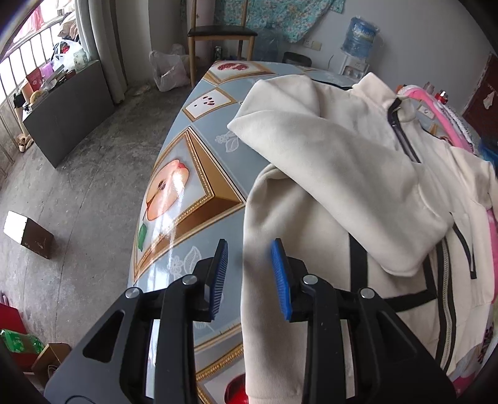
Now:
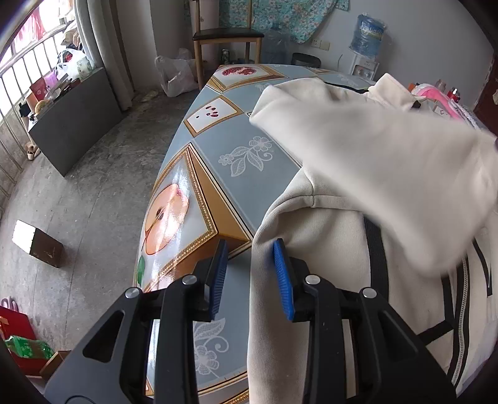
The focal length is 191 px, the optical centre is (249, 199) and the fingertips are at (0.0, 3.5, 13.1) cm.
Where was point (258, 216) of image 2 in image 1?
[249, 181]
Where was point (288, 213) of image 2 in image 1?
[275, 181]
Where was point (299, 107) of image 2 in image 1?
[286, 99]
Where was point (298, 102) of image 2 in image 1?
[285, 95]
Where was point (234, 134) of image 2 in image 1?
[228, 119]
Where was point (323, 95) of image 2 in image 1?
[308, 91]
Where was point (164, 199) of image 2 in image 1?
[166, 173]
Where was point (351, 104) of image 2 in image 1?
[334, 100]
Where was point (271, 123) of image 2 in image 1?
[260, 113]
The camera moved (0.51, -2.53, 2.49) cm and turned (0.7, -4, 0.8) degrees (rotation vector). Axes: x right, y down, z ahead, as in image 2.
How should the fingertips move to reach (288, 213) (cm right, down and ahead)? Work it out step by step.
In image 1: (275, 181)
Lens distortion: small
With the camera's turn undone = (275, 181) rotated by (-0.7, 4, -0.8) degrees = (288, 183)
Disparity in y = 183 − 213 = -30 px
Pixels from centre = 183 − 199 = -16 px
Depth = (focal length × move down − pixels from centre × move ahead) / disparity = (191 × (-2.53) − (-16) × 2.49) / (-30) = (-483.23 − (-39.84)) / (-30) = -443.39 / (-30) = 14.8 cm
Right of the camera = (x − centre x) × depth / focal length = (288 − 249) × 14.8 / 191 = 3.0 cm
Down from the camera = (y − centre y) × depth / focal length = (213 − 199) × 14.8 / 191 = 1.1 cm
From the fingertips = (right, down, depth) − fingertips = (3.0, 1.1, 14.8) − (0.0, 3.5, 13.1) = (3.0, -2.4, 1.7) cm
Between the fingers? no
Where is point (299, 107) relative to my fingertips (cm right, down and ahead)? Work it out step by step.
In image 1: (286, 99)
Lens distortion: too large to triangulate
Estimated depth ≈ 19.2 cm
Right of the camera ≈ 5.6 cm
Down from the camera ≈ -10.4 cm
From the fingertips = (right, down, depth) − fingertips = (5.6, -10.4, 19.2) − (0.0, 3.5, 13.1) = (5.6, -13.9, 6.1) cm
Between the fingers? no
